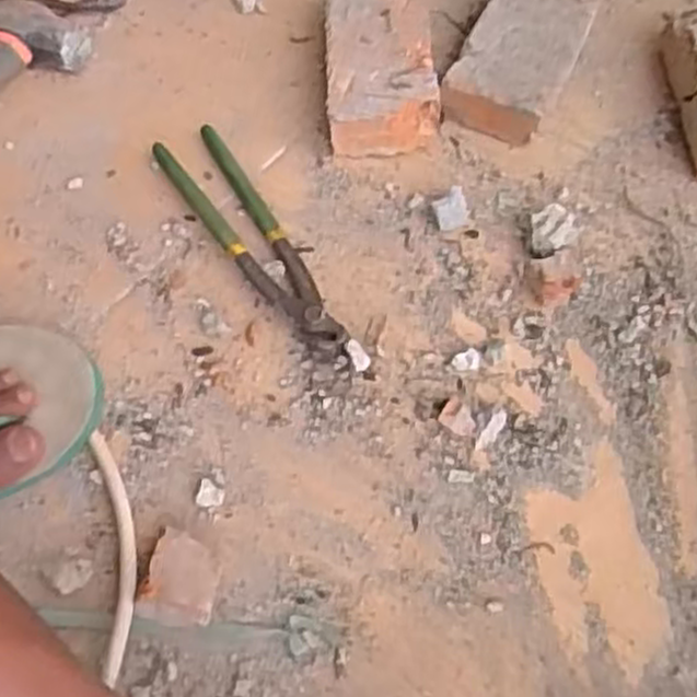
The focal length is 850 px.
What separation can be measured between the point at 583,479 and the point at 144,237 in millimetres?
337

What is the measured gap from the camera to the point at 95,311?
1.888 ft

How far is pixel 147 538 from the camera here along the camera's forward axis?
0.497m

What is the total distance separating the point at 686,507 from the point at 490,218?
240 mm

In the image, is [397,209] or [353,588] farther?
[397,209]

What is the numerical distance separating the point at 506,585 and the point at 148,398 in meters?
0.245

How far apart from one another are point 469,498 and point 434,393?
72 mm

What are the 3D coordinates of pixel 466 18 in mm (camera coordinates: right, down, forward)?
(100, -280, 704)

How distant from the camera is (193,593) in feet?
1.510

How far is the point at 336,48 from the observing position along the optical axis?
2.104 ft

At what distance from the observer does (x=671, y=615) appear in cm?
46.8

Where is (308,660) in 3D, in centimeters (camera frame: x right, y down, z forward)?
(-2.1, 16.6, 46.3)

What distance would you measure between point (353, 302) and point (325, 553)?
0.171 metres

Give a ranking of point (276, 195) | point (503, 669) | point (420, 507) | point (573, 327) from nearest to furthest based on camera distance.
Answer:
point (503, 669) < point (420, 507) < point (573, 327) < point (276, 195)

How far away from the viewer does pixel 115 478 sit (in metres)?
0.512

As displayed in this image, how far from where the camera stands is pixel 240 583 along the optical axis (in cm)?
48.5

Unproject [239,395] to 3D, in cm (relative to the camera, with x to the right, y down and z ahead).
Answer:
(-6.9, 2.9, 54.2)

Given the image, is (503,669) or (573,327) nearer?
(503,669)

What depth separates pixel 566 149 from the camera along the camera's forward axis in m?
0.639

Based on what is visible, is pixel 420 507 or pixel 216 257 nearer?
pixel 420 507

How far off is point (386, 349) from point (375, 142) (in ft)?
0.556

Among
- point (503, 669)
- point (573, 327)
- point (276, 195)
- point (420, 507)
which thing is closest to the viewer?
point (503, 669)

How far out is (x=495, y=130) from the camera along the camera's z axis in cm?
63.7
